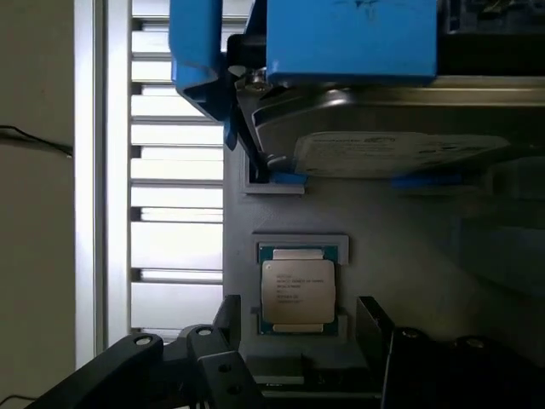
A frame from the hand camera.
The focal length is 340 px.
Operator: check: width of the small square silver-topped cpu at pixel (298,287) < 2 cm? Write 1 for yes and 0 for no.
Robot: 0
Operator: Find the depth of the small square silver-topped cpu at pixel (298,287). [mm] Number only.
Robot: 190
